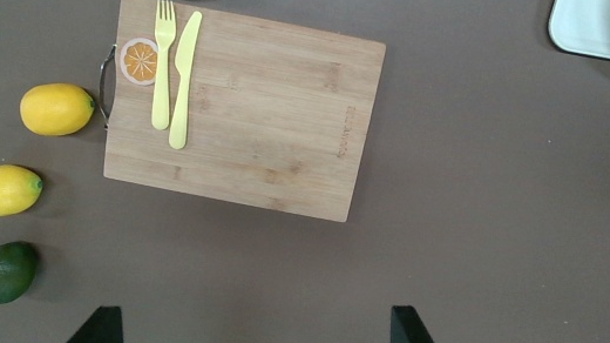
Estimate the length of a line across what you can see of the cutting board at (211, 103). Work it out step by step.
Physical size ≈ 32.2 cm
Endpoints: (116, 85), (366, 133)
Size in pixels = √((366 - 116)² + (133 - 85)²) = 255 px
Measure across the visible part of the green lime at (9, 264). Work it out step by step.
Physical size ≈ 7.9 cm
Endpoints: (0, 303), (15, 242)
Size in pixels = √((15 - 0)² + (303 - 242)²) = 63 px
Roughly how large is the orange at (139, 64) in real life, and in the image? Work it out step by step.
Physical size ≈ 5.6 cm
Endpoints: (139, 38), (139, 83)
Size in pixels = 83 - 38 = 45 px
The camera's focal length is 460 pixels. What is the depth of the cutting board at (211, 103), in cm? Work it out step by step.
Distance = focal length × physical size / size in pixels = 460 × 32.2 / 255 = 58.1 cm
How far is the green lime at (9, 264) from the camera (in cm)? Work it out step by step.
Distance = focal length × physical size / size in pixels = 460 × 7.9 / 63 = 57.7 cm
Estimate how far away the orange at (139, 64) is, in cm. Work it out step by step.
Distance = focal length × physical size / size in pixels = 460 × 5.6 / 45 = 57.2 cm
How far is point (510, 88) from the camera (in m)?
0.576
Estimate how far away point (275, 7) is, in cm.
56.2
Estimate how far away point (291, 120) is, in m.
0.579
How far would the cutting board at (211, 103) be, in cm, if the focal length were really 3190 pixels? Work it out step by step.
Distance = focal length × physical size / size in pixels = 3190 × 32.2 / 255 = 402.8 cm
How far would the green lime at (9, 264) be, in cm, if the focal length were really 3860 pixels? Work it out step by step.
Distance = focal length × physical size / size in pixels = 3860 × 7.9 / 63 = 484.0 cm
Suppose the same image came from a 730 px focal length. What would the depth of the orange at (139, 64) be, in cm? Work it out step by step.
Distance = focal length × physical size / size in pixels = 730 × 5.6 / 45 = 90.8 cm
